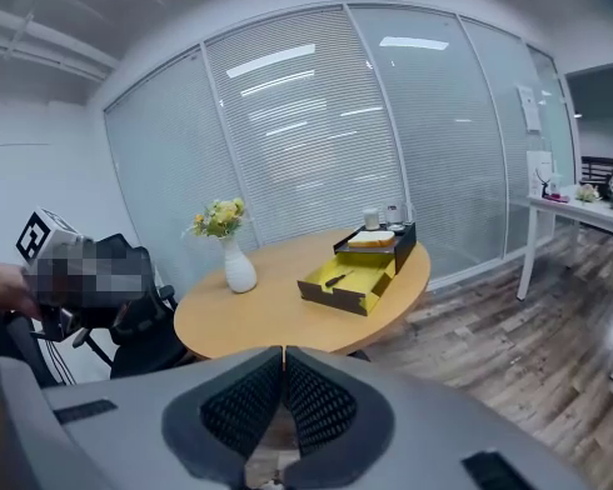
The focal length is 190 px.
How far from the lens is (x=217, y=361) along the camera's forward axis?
0.07 m

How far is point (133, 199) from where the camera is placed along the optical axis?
1213 millimetres

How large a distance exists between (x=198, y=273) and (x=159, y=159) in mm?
972

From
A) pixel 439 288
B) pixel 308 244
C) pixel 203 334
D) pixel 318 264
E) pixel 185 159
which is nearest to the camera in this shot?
pixel 203 334

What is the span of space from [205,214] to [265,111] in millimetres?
958

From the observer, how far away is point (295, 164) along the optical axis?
4.023 feet

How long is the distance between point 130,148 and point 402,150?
2.12m

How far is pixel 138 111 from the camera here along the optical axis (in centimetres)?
102.4

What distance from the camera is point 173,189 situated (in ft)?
4.00

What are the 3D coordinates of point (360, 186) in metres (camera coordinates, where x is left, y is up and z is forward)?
(-0.381, 0.405, 1.283)

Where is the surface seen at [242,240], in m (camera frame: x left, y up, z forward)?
(0.474, 0.036, 1.341)

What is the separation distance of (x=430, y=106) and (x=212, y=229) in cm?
167.0

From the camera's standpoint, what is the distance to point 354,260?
60.4cm

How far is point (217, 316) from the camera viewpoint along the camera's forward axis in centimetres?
49.9

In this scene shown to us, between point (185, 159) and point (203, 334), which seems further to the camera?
point (185, 159)

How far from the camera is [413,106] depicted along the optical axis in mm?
1122

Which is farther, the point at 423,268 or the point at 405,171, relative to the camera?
the point at 405,171

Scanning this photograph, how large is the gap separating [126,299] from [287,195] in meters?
1.19

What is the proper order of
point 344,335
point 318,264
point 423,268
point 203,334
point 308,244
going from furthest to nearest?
point 308,244
point 318,264
point 423,268
point 203,334
point 344,335

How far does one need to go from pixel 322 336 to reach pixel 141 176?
1757 mm

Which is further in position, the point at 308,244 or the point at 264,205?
the point at 264,205

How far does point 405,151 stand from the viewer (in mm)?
1215

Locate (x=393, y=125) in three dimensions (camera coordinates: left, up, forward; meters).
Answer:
(-0.613, 0.830, 1.160)
